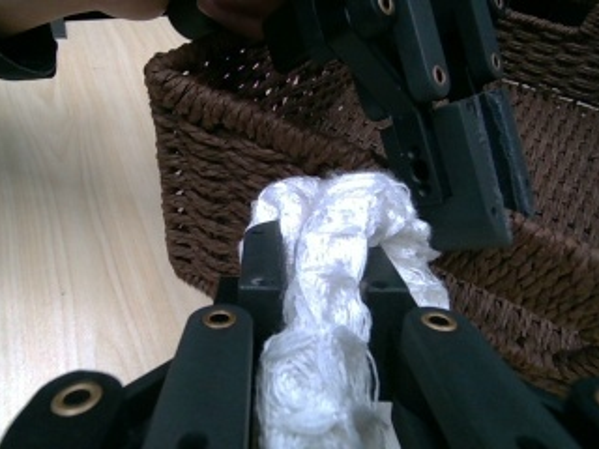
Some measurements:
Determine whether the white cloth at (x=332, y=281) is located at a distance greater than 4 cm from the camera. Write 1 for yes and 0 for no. 1
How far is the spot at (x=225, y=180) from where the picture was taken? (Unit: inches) 6.2 in
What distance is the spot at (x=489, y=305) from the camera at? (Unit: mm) 133 mm
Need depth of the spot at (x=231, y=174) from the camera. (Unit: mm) 154 mm
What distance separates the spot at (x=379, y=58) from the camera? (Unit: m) 0.094 m
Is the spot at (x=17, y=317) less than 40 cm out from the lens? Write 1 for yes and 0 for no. 1
